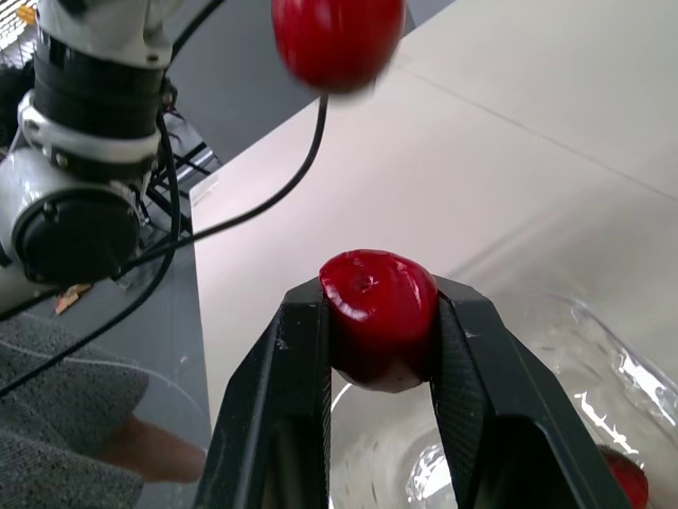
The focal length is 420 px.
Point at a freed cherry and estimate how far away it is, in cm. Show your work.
Position in the image: (377, 319)
Edge pixels: (378, 250), (378, 390)
Size in pixels = 390 − 250 = 140 px
Physical size ≈ 2.8 cm
Depth = focal length × physical size ÷ size in pixels = 420 × 2.8 ÷ 140 = 8.4 cm
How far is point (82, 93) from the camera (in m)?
0.191
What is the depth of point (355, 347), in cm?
7.8
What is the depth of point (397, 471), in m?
0.251
